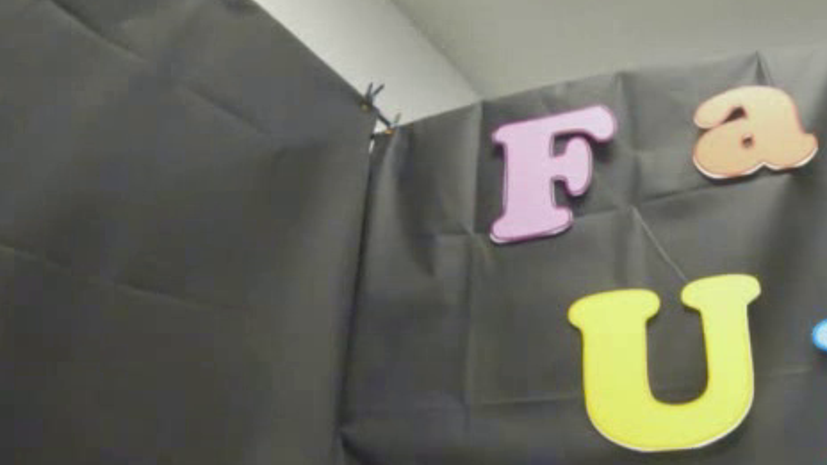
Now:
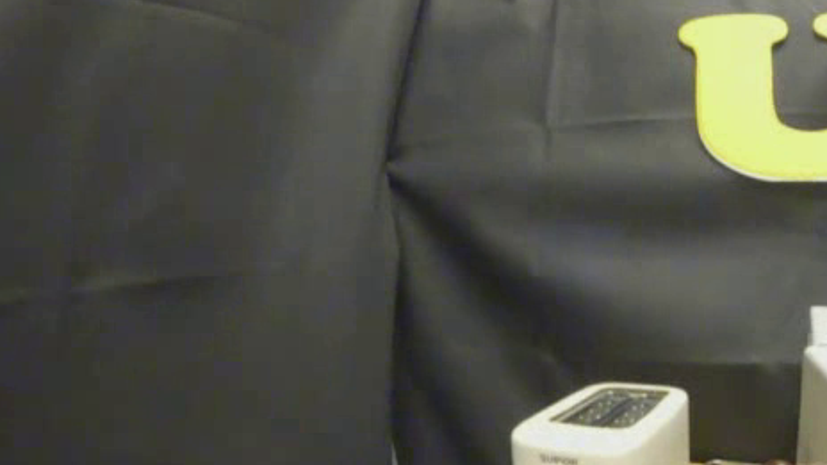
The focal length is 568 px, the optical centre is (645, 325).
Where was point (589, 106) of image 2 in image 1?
[497, 382]
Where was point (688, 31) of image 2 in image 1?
[576, 311]
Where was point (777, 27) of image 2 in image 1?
[650, 301]
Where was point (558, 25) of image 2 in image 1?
[472, 300]
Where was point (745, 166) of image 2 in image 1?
[627, 440]
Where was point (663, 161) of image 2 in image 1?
[562, 435]
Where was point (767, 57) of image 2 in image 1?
[641, 334]
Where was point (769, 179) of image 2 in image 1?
[647, 450]
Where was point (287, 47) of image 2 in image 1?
[246, 327]
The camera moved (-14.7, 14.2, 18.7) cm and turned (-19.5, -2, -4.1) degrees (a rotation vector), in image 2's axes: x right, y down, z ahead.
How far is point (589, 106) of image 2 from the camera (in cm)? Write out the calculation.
Match in image 1: (497, 382)
Lens distortion: too large to triangulate
Estimated depth: about 83.0 cm
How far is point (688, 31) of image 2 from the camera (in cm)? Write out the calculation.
Match in image 1: (576, 311)
Lens distortion: too large to triangulate
Estimated depth: about 79.9 cm
